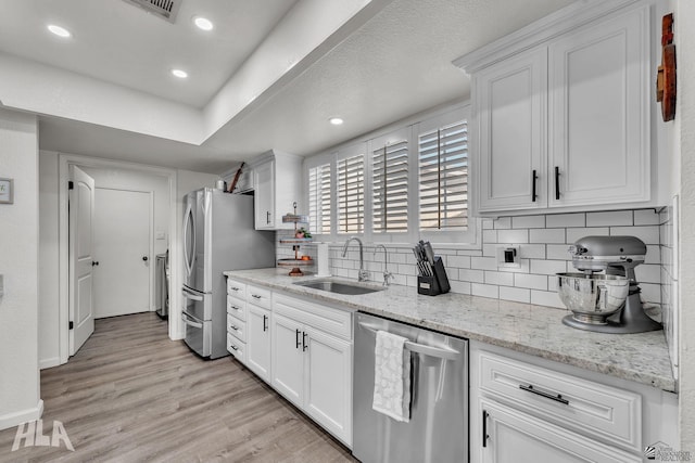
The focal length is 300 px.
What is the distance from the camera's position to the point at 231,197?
3385 millimetres

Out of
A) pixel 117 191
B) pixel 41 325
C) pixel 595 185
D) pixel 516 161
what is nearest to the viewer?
pixel 595 185

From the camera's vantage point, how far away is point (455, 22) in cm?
130

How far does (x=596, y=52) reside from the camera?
119cm

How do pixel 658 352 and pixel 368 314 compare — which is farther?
pixel 368 314

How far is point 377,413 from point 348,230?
1593 millimetres

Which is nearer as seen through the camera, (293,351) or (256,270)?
(293,351)

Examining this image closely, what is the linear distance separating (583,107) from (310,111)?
161 centimetres

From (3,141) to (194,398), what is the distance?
2.33 metres

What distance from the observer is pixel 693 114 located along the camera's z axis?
25.7 inches

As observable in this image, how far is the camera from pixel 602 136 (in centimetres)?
118

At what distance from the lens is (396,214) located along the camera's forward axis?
239cm

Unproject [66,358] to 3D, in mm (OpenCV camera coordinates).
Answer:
(-2913, 1319, 3111)

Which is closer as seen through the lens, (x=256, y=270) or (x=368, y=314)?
(x=368, y=314)

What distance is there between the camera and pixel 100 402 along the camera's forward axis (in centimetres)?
236

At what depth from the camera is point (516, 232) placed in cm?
172

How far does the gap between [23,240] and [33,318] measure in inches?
22.9

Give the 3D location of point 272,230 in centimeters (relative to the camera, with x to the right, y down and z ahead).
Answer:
(-92, -1, 365)

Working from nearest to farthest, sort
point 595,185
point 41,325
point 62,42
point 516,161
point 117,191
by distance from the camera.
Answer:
point 595,185
point 516,161
point 62,42
point 41,325
point 117,191

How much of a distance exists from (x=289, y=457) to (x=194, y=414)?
884 mm

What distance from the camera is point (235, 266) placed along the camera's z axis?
11.1 ft

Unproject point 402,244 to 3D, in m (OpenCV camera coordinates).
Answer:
(0.42, 0.10, 2.31)

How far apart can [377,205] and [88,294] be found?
3.84m
